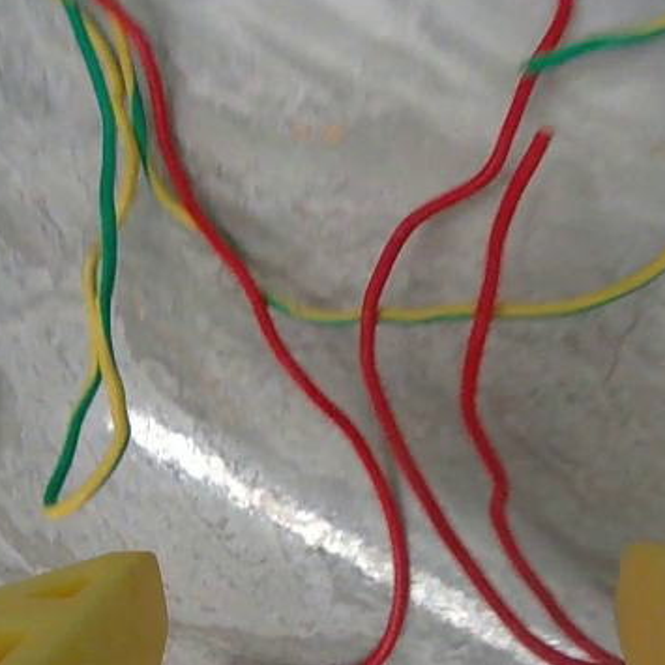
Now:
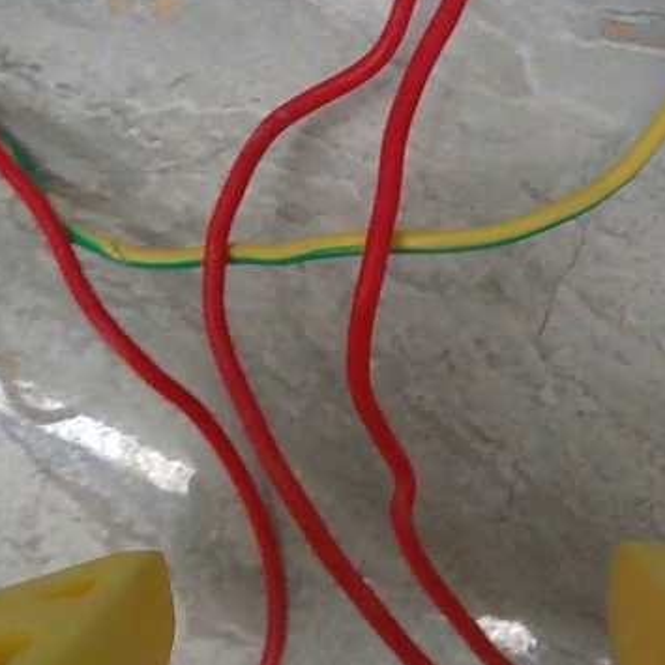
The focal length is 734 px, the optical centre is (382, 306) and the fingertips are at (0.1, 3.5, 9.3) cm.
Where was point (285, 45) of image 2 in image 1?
[419, 164]
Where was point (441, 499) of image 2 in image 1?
[529, 503]
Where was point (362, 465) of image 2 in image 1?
[469, 475]
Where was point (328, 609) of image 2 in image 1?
[441, 585]
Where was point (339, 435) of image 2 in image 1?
[452, 451]
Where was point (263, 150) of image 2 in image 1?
[403, 241]
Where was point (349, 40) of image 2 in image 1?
[465, 160]
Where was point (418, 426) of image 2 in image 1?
[512, 446]
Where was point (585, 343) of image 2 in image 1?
[643, 388]
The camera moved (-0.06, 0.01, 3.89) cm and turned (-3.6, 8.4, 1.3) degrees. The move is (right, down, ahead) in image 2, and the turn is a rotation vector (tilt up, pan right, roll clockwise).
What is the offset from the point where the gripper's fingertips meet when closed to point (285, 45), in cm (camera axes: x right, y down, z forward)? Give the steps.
Same point in image 1: (419, 164)
Lens distortion: small
With the camera's turn undone = (419, 164) rotated by (3.6, -8.4, -1.3) degrees = (307, 115)
Disparity in y = 115 - 45 = 70 px
Pixels from centre = 115 - 306 = -191 px
Depth = (focal length * move down - pixels from centre * move ahead) / disparity = (734 * 0.01 - (-191) * 3.89) / 70 = (7.34 - (-742.99)) / 70 = 750.33 / 70 = 10.7 cm
Right of the camera = (x - centre x) * depth / focal length = (285 - 382) * 10.7 / 734 = -1.4 cm
Down from the camera = (y - centre y) * depth / focal length = (45 - 306) * 10.7 / 734 = -3.8 cm
From the fingertips = (right, down, depth) - fingertips = (-1.4, -3.8, 10.7) - (0.1, 3.5, 9.3) = (-1.5, -7.3, 1.4) cm
Between the fingers? no
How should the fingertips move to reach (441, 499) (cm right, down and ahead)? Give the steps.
Same point in image 1: (529, 503)
Lens distortion: small
With the camera's turn undone = (529, 503) rotated by (3.6, -8.4, -1.3) degrees = (422, 449)
Disparity in y = 449 - 499 = -50 px
Pixels from centre = 449 - 306 = 143 px
Depth = (focal length * move down - pixels from centre * move ahead) / disparity = (734 * 0.01 - 143 * 3.89) / (-50) = (7.34 - 556.27) / (-50) = -548.93 / (-50) = 11.0 cm
Right of the camera = (x - centre x) * depth / focal length = (441 - 382) * 11.0 / 734 = 0.9 cm
Down from the camera = (y - centre y) * depth / focal length = (499 - 306) * 11.0 / 734 = 2.9 cm
From the fingertips = (right, down, depth) - fingertips = (0.9, 2.9, 11.0) - (0.1, 3.5, 9.3) = (0.8, -0.6, 1.7) cm
Between the fingers? no
